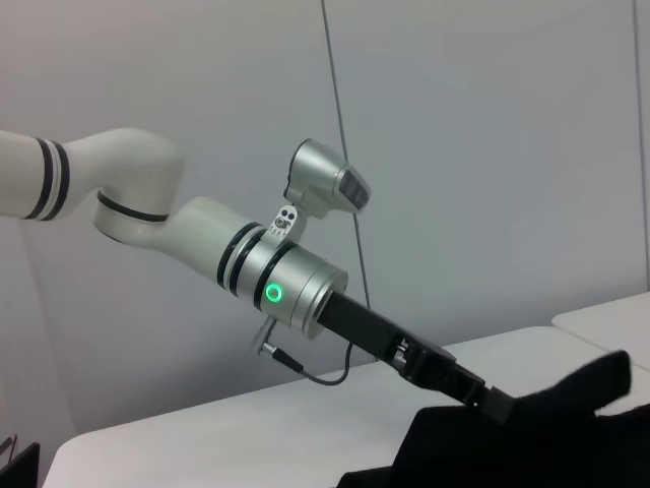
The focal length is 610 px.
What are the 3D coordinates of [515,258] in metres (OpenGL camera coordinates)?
(0.252, -0.017, -0.846)

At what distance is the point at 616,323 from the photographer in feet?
2.493

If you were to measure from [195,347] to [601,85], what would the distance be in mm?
631

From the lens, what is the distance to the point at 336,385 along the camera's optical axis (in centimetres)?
71.9

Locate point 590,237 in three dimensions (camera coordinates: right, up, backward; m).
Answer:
(0.356, 0.012, -0.851)

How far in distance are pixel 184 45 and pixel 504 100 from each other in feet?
1.325

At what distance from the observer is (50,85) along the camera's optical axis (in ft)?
2.353

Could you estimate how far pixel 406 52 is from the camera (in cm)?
76.6

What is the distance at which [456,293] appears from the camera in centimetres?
84.6

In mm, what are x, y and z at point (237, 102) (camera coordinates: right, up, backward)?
(-114, 175, -751)

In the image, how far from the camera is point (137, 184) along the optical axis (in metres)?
0.471

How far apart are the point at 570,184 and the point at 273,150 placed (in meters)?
0.399

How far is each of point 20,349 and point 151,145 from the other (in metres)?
0.452

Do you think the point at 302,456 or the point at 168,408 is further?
the point at 168,408

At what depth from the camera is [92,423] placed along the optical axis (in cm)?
81.5

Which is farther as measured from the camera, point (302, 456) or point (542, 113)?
point (542, 113)

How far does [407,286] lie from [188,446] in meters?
0.355

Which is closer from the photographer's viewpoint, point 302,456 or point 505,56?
point 302,456

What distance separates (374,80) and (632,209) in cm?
39.8

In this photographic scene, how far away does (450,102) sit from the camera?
78.8 cm

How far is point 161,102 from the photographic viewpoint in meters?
0.739
